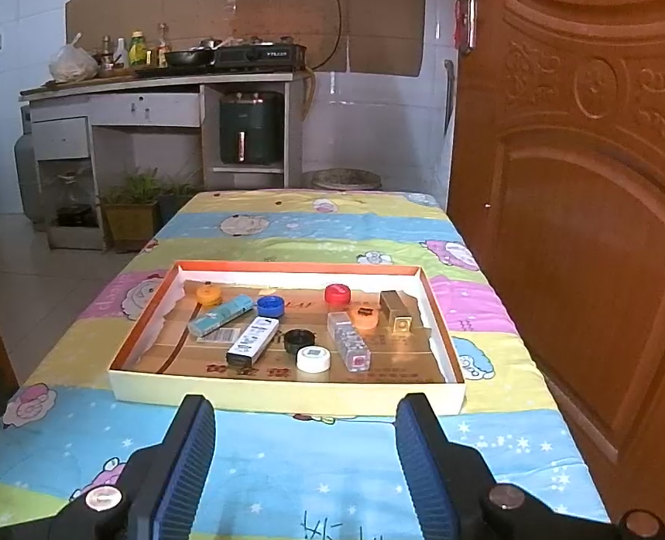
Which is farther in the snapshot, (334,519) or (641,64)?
(641,64)

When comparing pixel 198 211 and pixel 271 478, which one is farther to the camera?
pixel 198 211

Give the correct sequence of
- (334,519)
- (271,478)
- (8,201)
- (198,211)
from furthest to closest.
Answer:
(8,201) > (198,211) > (271,478) > (334,519)

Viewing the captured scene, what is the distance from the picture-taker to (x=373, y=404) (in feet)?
1.219

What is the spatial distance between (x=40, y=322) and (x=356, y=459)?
4.998 ft

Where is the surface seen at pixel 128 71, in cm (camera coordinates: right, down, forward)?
(-78.5, -78.3, 161.8)

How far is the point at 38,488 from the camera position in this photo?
0.893 feet

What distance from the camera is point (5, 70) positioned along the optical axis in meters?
2.093

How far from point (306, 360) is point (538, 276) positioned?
1.763 ft

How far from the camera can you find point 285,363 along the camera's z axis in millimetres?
432

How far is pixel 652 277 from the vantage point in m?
0.534

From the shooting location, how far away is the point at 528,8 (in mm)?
686

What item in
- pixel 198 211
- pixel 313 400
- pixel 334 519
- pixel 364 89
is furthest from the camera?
pixel 364 89

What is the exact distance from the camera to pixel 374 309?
507mm

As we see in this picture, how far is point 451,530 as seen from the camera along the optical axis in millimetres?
75

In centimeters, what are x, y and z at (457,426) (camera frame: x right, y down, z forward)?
(10.4, 12.8, 36.7)

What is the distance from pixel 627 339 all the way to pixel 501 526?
65.2 cm

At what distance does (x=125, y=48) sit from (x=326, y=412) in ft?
7.499

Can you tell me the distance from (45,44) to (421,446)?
2.810m

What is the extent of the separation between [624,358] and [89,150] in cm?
195.1

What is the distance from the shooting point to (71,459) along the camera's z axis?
1.004ft

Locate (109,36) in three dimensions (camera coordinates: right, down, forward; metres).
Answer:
(-1.118, -1.202, 2.017)

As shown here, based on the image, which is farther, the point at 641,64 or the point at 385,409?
the point at 641,64
